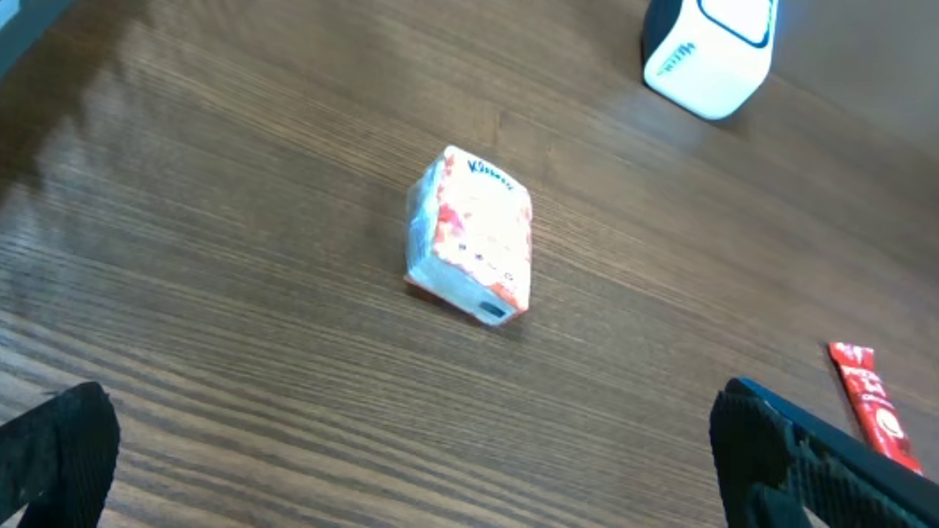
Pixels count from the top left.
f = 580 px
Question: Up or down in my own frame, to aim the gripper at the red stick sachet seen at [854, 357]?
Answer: Down

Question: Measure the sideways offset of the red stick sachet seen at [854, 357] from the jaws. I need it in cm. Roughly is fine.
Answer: 28cm right

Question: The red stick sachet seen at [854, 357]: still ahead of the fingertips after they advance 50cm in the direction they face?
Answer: No

